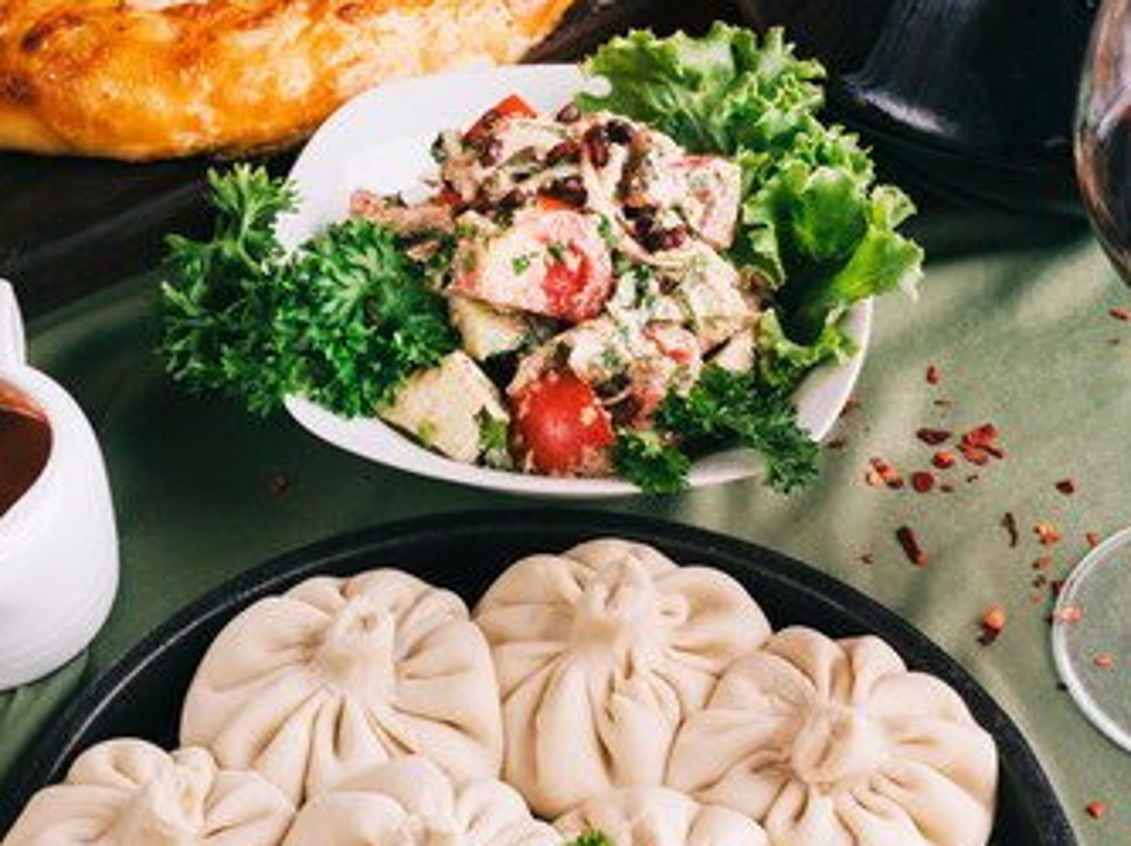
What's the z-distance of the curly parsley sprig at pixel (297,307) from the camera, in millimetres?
Approximately 888 millimetres.

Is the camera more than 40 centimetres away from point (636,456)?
Yes

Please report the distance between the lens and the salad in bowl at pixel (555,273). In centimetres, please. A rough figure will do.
89 centimetres or so.

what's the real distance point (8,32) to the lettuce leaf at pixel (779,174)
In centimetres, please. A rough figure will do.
That's roughly 23 centimetres.

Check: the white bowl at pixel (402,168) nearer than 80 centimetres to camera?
No

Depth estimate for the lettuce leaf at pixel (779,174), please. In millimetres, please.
Somewhere near 917 millimetres.

